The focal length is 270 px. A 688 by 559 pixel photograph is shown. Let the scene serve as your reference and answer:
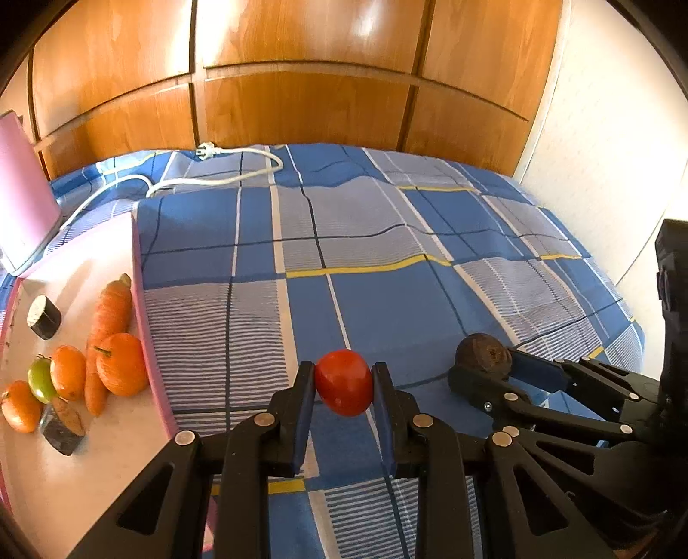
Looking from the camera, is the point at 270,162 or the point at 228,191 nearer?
the point at 228,191

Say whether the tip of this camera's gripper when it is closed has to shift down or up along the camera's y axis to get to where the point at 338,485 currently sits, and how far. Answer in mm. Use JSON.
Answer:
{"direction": "down", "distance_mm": 60}

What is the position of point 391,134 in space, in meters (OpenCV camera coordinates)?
(0.098, -0.321, 0.435)

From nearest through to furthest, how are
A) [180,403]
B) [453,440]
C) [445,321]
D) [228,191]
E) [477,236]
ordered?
1. [453,440]
2. [180,403]
3. [445,321]
4. [228,191]
5. [477,236]

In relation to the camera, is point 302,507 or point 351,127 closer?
point 302,507

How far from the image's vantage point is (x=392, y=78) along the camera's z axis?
0.34 meters

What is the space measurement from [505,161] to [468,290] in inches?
22.07

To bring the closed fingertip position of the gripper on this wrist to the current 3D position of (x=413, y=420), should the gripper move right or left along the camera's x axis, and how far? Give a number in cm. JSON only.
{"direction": "right", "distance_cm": 2.3}

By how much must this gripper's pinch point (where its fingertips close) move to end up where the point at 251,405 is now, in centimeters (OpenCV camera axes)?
(-5.1, 2.5, 0.5)

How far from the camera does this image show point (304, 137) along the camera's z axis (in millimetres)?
404

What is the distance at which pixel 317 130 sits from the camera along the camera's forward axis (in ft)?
1.31

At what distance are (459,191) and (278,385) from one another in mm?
385

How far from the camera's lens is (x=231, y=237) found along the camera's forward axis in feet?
0.77

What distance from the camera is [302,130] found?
1.288ft

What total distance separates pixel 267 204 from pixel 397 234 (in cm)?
14.1

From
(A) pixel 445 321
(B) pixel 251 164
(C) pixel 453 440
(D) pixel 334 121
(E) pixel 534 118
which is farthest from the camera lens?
(E) pixel 534 118

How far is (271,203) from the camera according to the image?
0.27 metres

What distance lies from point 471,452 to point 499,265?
0.815 ft

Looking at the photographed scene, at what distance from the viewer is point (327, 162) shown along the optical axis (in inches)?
13.83

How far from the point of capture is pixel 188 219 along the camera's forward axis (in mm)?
239

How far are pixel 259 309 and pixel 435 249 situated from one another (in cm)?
18.0

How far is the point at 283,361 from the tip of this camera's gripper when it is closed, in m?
0.04

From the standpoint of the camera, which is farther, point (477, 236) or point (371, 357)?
point (477, 236)

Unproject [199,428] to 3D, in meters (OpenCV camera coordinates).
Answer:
(-0.080, 0.073, 0.120)

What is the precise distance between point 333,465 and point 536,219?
1.634 feet

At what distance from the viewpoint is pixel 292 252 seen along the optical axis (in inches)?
9.04

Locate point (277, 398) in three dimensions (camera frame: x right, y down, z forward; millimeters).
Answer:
(-24, 37, 91)
